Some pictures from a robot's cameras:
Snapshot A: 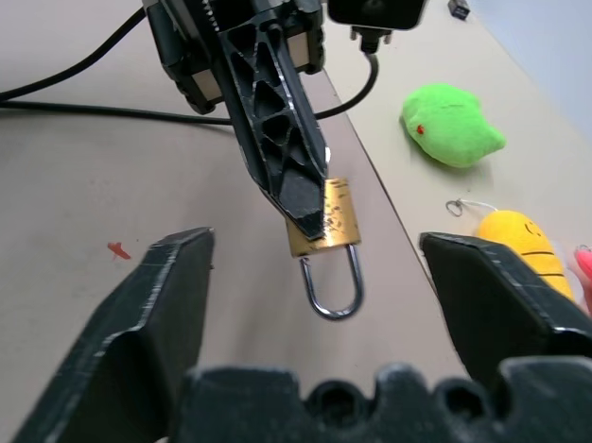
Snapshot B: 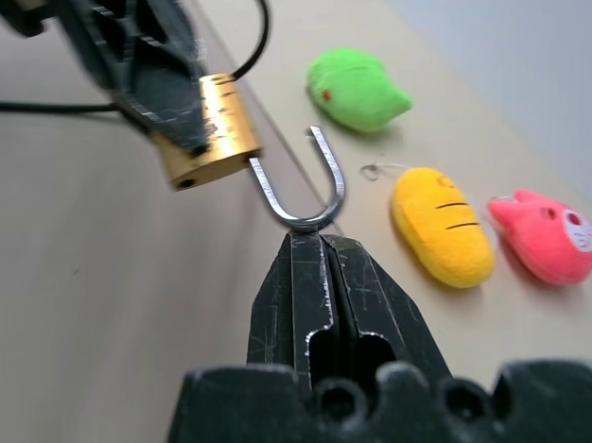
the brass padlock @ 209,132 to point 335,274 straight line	4.6 cm
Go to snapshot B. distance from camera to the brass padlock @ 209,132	9.1 cm
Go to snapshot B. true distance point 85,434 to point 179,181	12.5 cm
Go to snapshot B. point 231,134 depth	9.2 cm
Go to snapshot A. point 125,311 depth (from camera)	6.2 cm
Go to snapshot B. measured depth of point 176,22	9.0 cm
